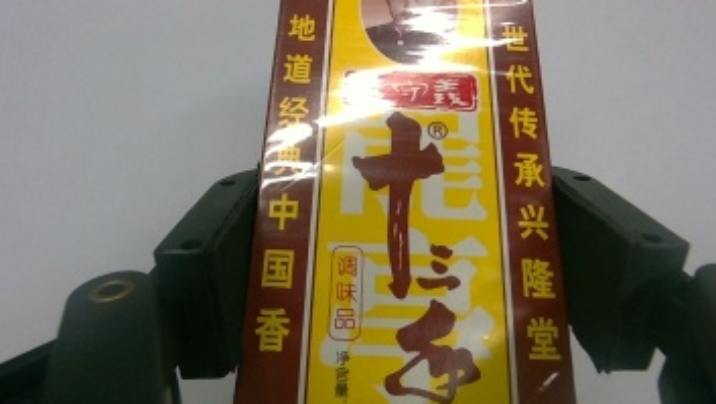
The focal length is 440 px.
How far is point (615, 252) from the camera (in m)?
0.07
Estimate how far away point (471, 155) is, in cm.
8.0
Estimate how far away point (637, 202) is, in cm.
16.0
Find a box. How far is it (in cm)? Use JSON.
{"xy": [406, 356], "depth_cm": 6.9}
